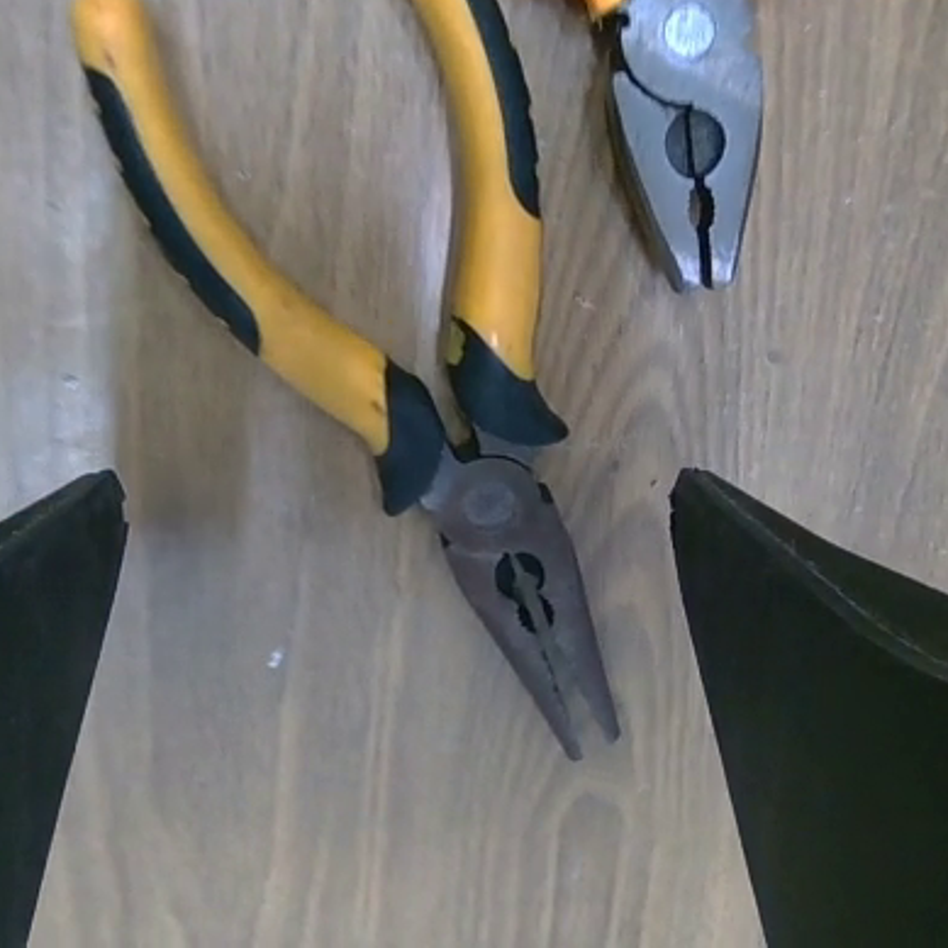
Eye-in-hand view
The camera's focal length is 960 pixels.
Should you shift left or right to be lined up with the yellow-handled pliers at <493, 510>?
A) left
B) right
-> B)
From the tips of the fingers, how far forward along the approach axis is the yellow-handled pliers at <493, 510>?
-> 0.3 inches
